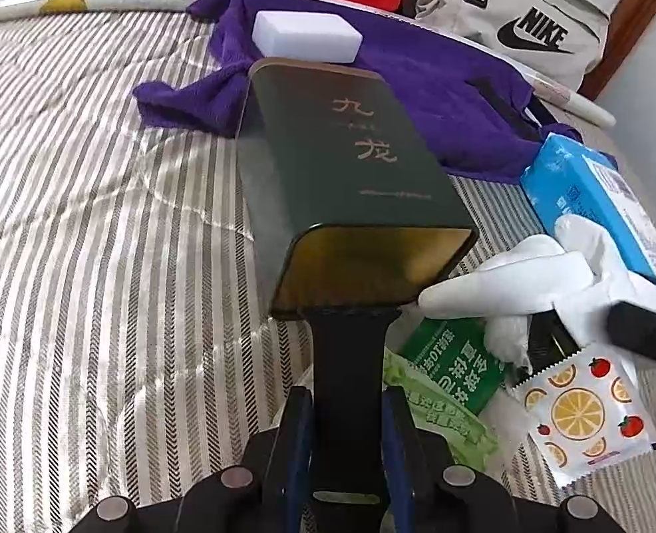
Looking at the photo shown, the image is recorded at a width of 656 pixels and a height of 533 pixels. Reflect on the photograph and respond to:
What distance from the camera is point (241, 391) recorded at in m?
0.15

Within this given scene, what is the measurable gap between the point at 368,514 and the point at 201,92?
0.709 ft

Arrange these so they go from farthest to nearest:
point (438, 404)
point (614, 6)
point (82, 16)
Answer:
1. point (614, 6)
2. point (82, 16)
3. point (438, 404)

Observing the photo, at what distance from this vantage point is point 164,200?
0.650ft

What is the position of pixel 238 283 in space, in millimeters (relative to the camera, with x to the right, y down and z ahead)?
(-41, 7, 183)

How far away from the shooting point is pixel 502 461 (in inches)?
6.50

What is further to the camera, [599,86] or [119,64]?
[599,86]

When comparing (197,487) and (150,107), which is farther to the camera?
(150,107)

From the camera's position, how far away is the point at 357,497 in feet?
0.36

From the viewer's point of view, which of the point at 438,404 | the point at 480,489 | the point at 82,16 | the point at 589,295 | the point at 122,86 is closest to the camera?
the point at 480,489

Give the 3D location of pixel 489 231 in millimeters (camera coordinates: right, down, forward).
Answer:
(110, -25, 264)

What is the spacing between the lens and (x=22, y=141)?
0.19 m

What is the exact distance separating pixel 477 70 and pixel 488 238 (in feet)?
0.89

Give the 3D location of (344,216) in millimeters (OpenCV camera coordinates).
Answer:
(5, -17, 136)

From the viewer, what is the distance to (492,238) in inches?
10.26

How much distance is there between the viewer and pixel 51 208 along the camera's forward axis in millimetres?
175

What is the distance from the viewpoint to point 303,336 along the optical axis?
17.5 centimetres

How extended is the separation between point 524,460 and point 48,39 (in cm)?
47.4

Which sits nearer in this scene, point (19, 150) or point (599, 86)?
point (19, 150)

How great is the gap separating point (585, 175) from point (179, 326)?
0.912 feet

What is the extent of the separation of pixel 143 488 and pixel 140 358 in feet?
0.17

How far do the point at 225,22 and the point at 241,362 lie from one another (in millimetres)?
261

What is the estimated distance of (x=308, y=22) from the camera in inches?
11.86
